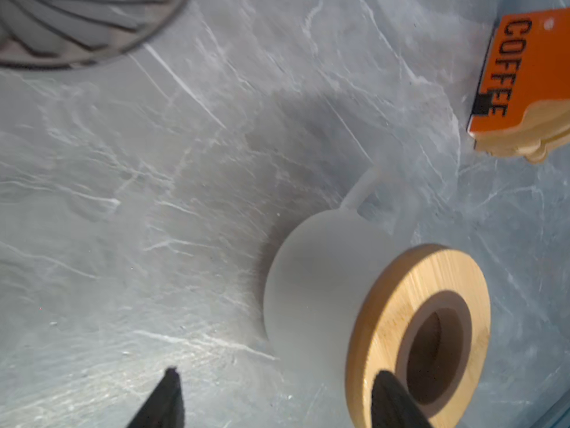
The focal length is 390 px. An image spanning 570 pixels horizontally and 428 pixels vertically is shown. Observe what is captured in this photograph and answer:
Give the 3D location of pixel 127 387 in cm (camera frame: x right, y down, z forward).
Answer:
(-8.5, 8.5, 21.7)

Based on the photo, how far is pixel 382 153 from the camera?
301mm

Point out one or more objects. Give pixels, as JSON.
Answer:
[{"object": "translucent white jug", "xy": [309, 290]}, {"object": "wooden ring", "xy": [459, 276]}]

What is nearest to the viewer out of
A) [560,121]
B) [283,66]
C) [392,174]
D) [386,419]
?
[386,419]

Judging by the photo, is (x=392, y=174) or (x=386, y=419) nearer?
(x=386, y=419)

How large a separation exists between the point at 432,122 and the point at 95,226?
272 mm

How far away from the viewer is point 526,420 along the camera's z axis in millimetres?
528

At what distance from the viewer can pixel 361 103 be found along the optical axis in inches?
11.01

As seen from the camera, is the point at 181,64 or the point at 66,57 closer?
the point at 66,57

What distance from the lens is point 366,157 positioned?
292 mm

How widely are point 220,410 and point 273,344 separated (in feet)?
0.161

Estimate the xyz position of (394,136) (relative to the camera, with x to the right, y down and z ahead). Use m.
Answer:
(0.086, -0.059, 0.305)

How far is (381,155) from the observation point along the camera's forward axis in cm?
30.0

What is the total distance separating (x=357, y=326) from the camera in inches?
7.09

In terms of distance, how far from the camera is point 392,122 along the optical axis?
0.990 ft

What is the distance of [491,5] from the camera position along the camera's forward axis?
354 mm

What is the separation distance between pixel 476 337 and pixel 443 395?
0.035 metres
